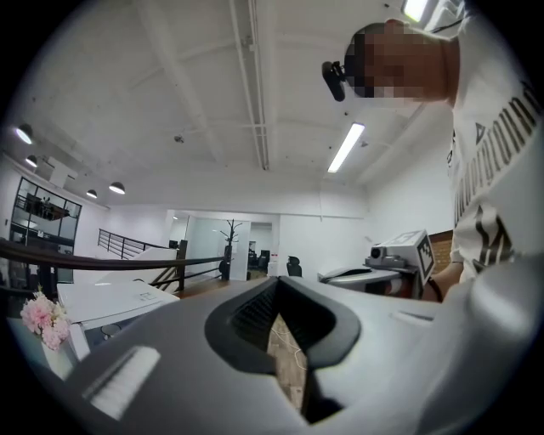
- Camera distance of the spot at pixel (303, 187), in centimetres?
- 333.8 cm
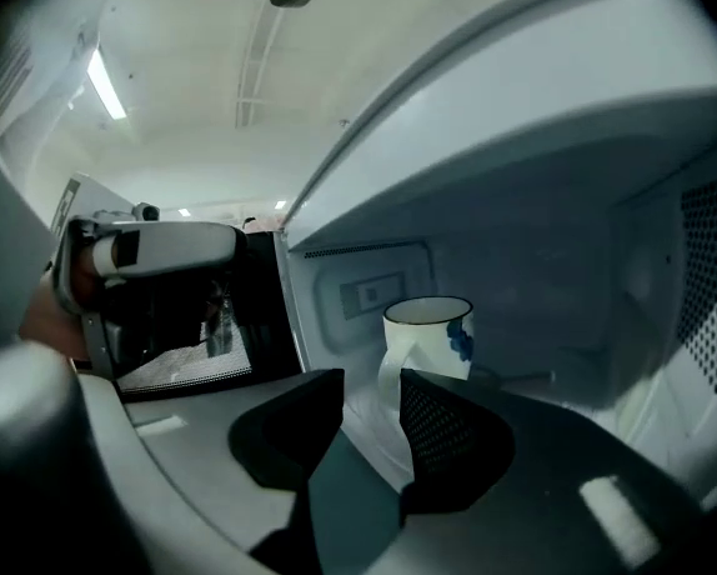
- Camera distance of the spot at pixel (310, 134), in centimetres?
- 273.2 cm
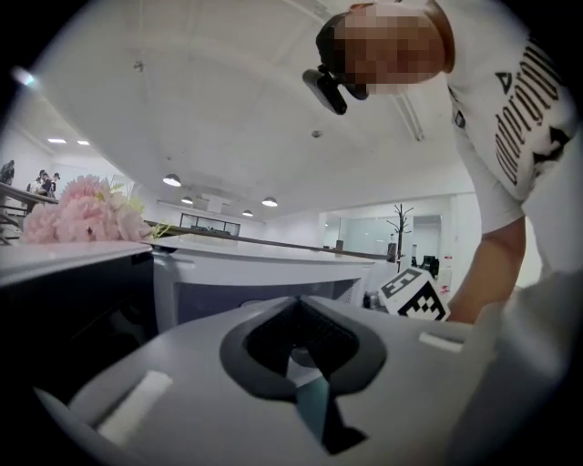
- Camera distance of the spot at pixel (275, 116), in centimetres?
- 240.2 cm
